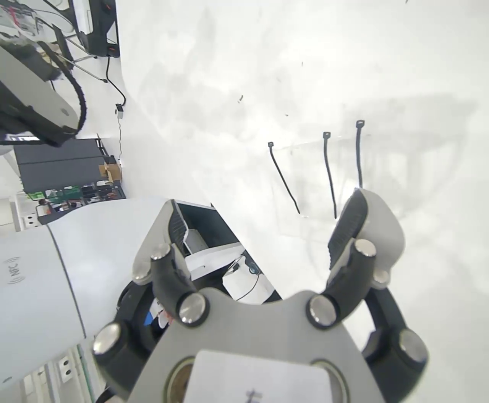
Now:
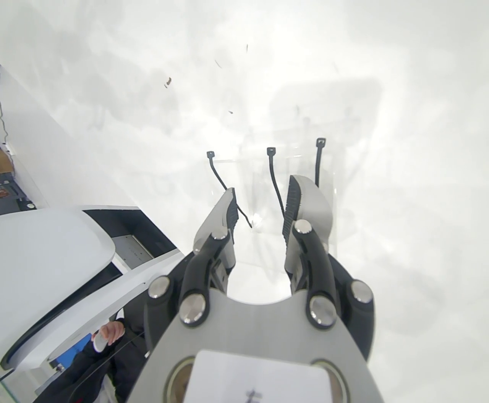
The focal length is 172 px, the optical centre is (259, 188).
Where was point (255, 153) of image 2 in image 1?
[305, 146]
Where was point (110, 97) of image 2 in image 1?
[199, 115]
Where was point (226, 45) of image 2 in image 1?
[285, 65]
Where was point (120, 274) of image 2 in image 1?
[189, 253]
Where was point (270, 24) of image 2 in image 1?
[321, 44]
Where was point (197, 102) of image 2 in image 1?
[260, 110]
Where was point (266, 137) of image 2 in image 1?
[317, 129]
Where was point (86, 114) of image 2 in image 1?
[181, 129]
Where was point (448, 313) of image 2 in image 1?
out of view
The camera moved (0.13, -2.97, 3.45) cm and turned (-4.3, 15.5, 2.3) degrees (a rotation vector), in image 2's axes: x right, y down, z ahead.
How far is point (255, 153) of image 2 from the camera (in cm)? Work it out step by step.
In image 1: (305, 146)
Lens distortion: small
Without the rotation = (305, 146) rotated by (4.3, -15.5, -2.3) degrees = (256, 133)
Shift in y = 133 - 153 = -20 px
Pixels from centre = 133 - 188 = -55 px
Depth = (focal length × move down - pixels from centre × move ahead) / shift = (172 × (-2.97) - (-55) × 3.45) / (-20) = (-510.84 - (-189.75)) / (-20) = -321.09 / (-20) = 16.1 cm
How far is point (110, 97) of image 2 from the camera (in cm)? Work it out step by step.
In image 1: (199, 115)
Lens distortion: small
Without the rotation = (199, 115) rotated by (4.3, -15.5, -2.3) degrees = (132, 90)
Shift in x = 132 - 110 = 22 px
Pixels from centre = 132 - 259 = -127 px
Depth = (focal length × move right - pixels from centre × move ahead) / shift = (172 × 0.13 - (-127) × 3.45) / 22 = (22.36 - (-438.15)) / 22 = 460.51 / 22 = 20.9 cm
